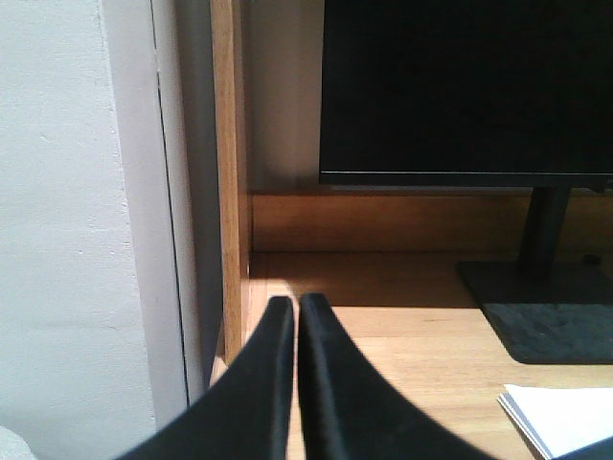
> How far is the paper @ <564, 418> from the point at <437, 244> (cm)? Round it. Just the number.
29
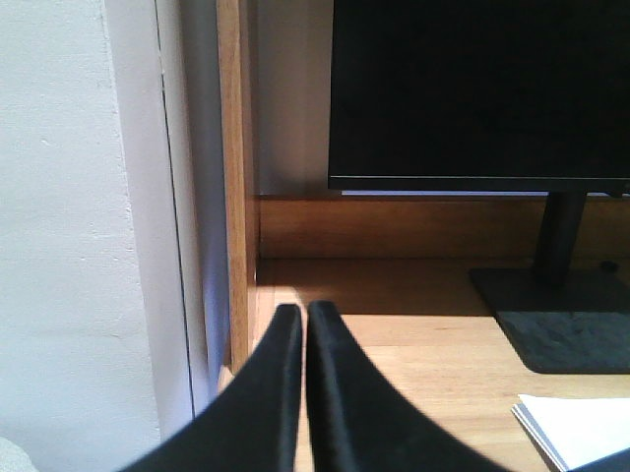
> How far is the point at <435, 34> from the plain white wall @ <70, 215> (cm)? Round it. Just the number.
30
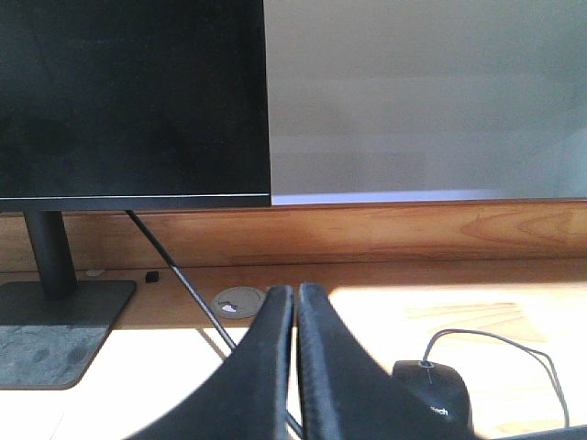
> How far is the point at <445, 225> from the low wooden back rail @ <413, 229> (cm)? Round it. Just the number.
4
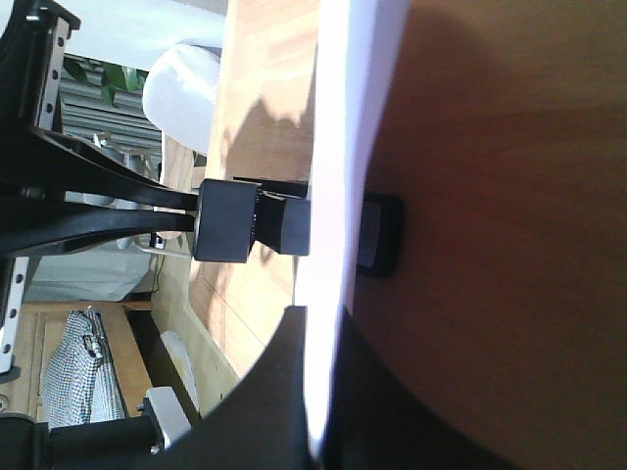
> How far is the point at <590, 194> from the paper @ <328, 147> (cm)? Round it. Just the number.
9
